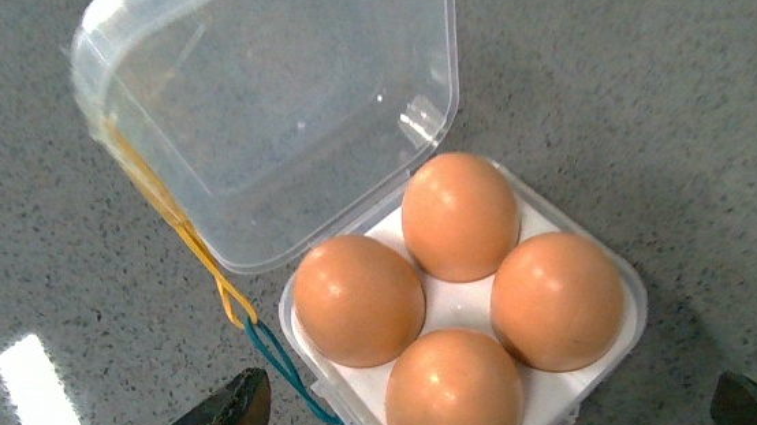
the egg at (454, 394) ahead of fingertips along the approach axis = 3.4 cm
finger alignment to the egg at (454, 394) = Left 0.4 cm, down 3.4 cm
